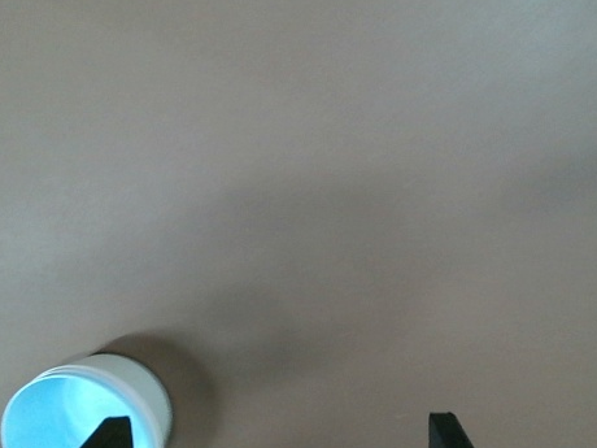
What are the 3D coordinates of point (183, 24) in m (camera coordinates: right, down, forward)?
(-0.078, -0.136, 0.348)

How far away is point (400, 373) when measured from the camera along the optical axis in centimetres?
36.5

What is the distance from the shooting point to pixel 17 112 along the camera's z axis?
1.236 ft

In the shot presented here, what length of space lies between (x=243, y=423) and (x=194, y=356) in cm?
6.8

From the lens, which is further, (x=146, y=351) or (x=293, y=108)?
(x=146, y=351)

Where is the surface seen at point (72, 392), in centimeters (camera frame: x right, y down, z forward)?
(-15.9, 11.9, 35.3)

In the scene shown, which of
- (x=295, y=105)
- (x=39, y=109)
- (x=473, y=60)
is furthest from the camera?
(x=39, y=109)

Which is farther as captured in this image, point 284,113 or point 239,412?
point 239,412

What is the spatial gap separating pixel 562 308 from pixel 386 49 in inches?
8.27

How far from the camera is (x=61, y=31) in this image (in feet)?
1.187

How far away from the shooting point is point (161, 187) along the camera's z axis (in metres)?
0.373

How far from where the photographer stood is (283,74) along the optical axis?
341mm

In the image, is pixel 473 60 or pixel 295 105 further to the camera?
pixel 295 105

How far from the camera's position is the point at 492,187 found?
32.8 cm

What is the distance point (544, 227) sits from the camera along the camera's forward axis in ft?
1.072

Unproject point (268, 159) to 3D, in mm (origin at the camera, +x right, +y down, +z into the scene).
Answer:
(-21, -45, 354)

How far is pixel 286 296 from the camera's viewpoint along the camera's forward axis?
0.371 metres

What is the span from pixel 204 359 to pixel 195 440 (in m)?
0.075

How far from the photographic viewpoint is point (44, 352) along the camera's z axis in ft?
1.344

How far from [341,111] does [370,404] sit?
21.7cm

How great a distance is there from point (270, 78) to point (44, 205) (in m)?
0.199

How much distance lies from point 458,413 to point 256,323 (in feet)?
0.539

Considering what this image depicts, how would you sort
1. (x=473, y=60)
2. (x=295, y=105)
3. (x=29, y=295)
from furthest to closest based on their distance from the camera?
(x=29, y=295)
(x=295, y=105)
(x=473, y=60)
